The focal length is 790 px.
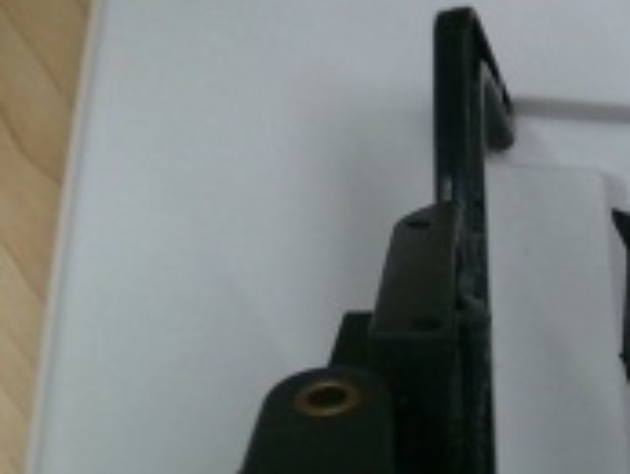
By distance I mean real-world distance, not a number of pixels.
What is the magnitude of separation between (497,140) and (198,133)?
63 mm

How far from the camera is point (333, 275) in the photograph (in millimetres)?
163

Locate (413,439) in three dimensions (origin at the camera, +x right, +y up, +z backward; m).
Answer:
(0.010, -0.019, -0.076)

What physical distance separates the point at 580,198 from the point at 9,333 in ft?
0.418

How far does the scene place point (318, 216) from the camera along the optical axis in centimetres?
16.7

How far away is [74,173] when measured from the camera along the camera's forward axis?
0.170 metres

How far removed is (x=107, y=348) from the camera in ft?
0.523

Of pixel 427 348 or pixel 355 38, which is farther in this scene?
pixel 355 38

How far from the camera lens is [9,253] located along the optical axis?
191 mm

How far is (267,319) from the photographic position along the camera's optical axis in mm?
160

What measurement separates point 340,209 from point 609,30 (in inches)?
3.18

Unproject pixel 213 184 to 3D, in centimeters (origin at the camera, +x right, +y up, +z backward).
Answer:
(-2.0, 1.1, -16.8)

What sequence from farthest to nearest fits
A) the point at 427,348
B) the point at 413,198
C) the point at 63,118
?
the point at 63,118 > the point at 413,198 > the point at 427,348

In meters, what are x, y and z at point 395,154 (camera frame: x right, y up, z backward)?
(0.018, 0.018, -0.171)

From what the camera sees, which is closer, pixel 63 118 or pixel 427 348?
pixel 427 348

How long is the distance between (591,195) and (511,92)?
0.030m

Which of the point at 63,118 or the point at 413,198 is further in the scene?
the point at 63,118

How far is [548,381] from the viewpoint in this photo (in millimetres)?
157

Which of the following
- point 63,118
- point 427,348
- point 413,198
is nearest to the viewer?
point 427,348

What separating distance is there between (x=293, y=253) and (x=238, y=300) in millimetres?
14

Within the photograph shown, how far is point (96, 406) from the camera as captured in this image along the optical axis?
0.156 meters

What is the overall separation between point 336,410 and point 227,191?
0.101 metres

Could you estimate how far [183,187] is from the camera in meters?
0.168
